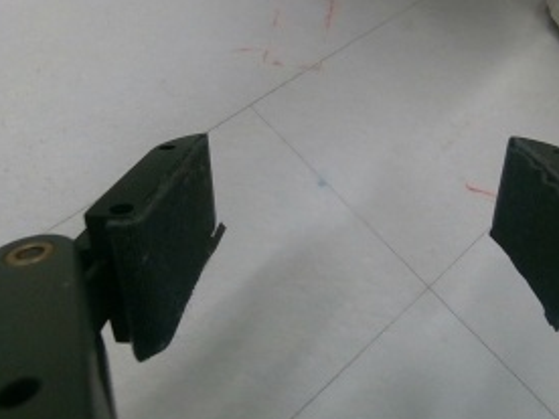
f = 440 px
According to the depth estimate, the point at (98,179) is 15.7 cm from the camera.
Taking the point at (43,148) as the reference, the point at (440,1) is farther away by 3.0 cm.
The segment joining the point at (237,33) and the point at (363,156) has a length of 7.8 cm.
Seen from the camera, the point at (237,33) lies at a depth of 18.6 cm.
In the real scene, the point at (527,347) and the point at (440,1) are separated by 15.2 cm, point to point.
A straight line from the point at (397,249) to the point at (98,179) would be 10.4 cm long.
